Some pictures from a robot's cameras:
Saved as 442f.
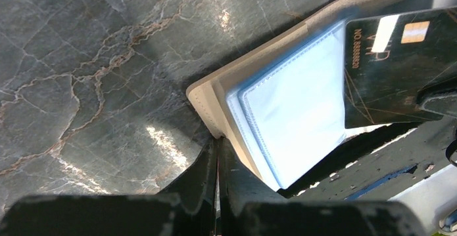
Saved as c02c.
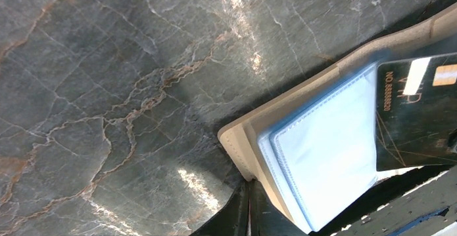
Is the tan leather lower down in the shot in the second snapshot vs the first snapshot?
yes

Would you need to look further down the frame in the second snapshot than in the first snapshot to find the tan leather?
yes

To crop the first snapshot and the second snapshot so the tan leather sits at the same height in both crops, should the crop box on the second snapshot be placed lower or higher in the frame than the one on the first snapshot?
lower

